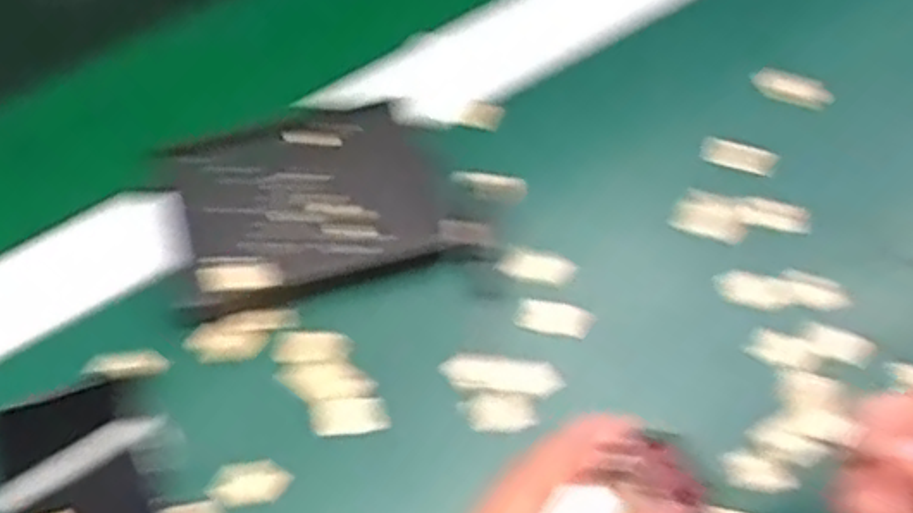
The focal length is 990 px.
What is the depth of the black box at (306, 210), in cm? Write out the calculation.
Edge pixels: (187, 258), (495, 221)
True span: about 15.3 cm
Span in the image = sqrt((495 - 187)^2 + (258 - 221)^2) = 310 px
Distance = focal length * true span / span in the image = 990 * 15.3 / 310 = 48.9 cm
